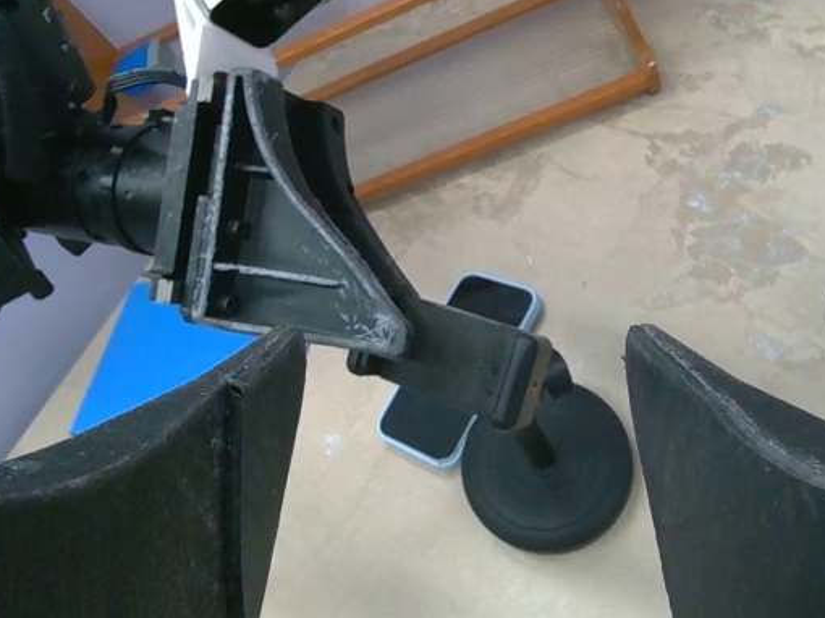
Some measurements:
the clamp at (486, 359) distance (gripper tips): 4.6 in.
